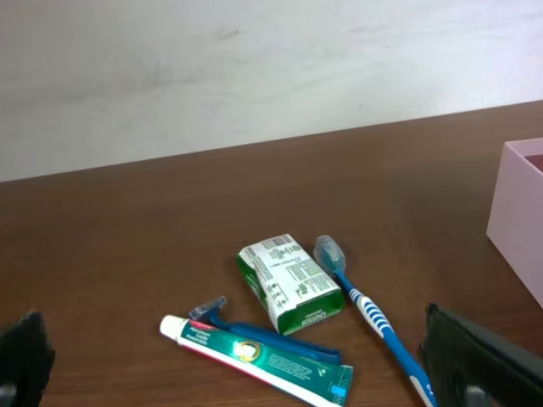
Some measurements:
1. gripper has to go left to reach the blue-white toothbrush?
Nope.
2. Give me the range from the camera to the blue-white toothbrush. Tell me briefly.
Estimated at 339mm.
